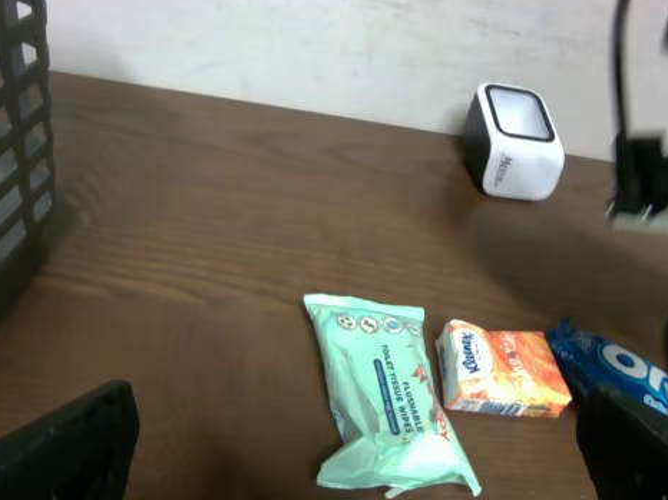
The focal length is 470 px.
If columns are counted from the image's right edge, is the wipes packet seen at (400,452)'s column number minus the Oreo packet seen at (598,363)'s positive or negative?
Positive
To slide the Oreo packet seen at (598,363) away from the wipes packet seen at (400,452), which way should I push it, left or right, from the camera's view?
Right
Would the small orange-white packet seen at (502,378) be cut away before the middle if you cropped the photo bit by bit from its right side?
Yes
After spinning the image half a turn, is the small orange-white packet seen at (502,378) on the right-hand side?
No
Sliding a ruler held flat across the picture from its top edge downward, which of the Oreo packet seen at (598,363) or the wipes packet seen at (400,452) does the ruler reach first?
The Oreo packet
